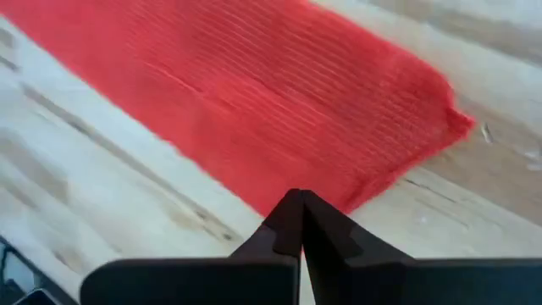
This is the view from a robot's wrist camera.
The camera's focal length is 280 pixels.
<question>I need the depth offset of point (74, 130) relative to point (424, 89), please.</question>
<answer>That's about 114 mm.</answer>
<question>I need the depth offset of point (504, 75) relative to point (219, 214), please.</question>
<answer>That's about -76 mm.</answer>
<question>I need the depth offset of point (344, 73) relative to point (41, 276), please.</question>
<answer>That's about -231 mm.</answer>
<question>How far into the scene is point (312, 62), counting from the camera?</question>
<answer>93 mm from the camera.</answer>
